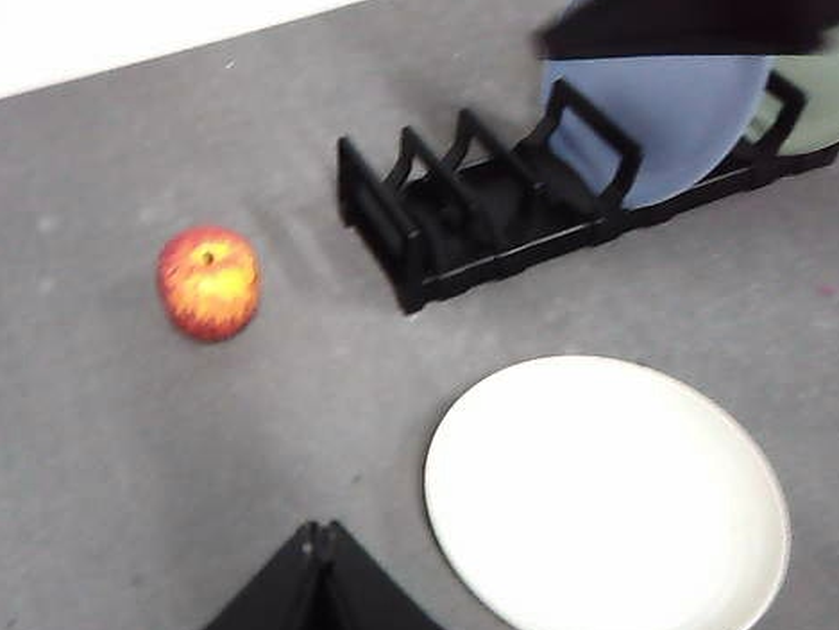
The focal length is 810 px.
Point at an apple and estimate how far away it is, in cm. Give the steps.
Position in the image: (206, 267)
Opposite edges: (208, 226), (208, 340)
Apparent span = 340 - 226 = 114 px
Actual span ~ 7.9 cm
Depth = focal length * actual span / apparent span = 810 * 7.9 / 114 = 56.1 cm
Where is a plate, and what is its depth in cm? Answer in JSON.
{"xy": [607, 509], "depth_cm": 48.1}
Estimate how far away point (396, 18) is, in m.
0.83
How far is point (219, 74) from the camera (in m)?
0.78
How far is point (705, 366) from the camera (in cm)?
55.1
